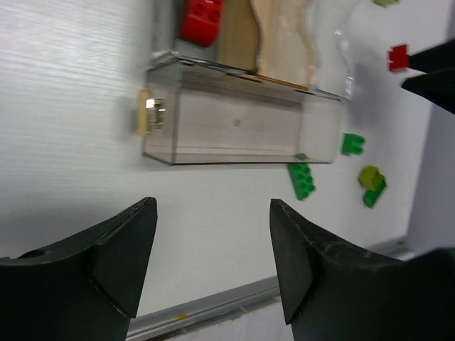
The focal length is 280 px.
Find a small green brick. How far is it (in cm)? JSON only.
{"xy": [352, 143], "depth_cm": 44.5}
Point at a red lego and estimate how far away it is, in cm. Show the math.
Position in the image: (200, 28)
Edges: (182, 18), (219, 24)
Size in pixels = √((219 − 182)² + (24 − 18)²) = 37 px
Physical size ≈ 3.4 cm
Depth = focal length × physical size ÷ size in pixels = 280 × 3.4 ÷ 37 = 25.7 cm
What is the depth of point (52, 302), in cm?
6.1
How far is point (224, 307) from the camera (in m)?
0.37
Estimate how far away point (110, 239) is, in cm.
9.0
